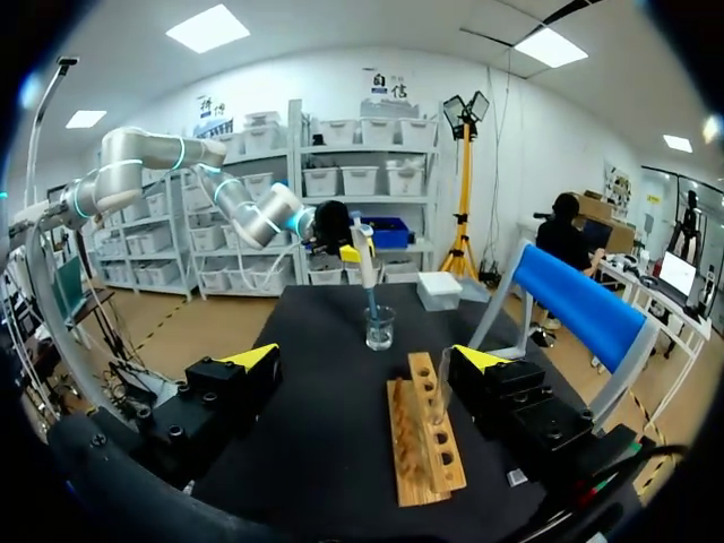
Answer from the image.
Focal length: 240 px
| the surface at <378, 135> observed depth | 1.69 meters |
| the surface at <241, 283> depth value | 2.03 meters |
| nearer of the surface at <361, 102> and the rack at pixel <429, 445> | The rack at pixel <429, 445> |
| depth of the surface at <395, 207> | 2.40 meters |
| direct distance the surface at <525, 172>–the rack at pixel <429, 445> | 2.98 meters |
| the surface at <525, 172> depth from viewpoint | 2.21 meters |
| the surface at <188, 265> z distance from camera | 2.16 meters |
